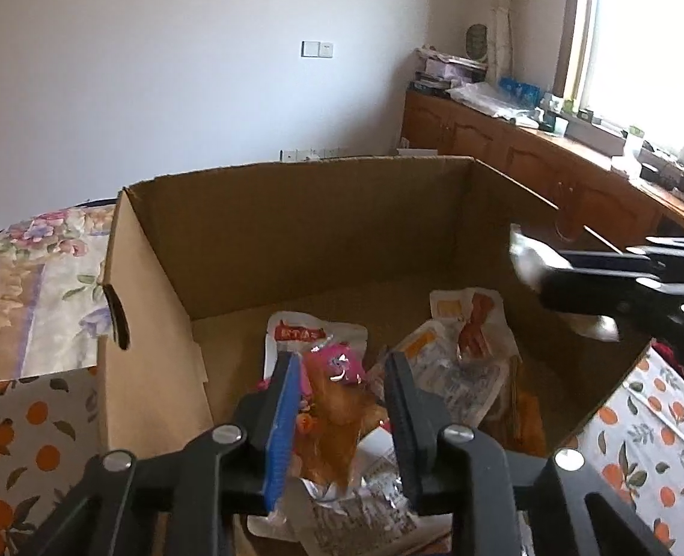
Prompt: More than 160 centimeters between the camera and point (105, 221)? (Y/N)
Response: N.

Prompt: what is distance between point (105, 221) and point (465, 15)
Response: Around 227.0 centimeters.

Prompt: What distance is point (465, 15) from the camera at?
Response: Estimated at 179.7 centimeters.

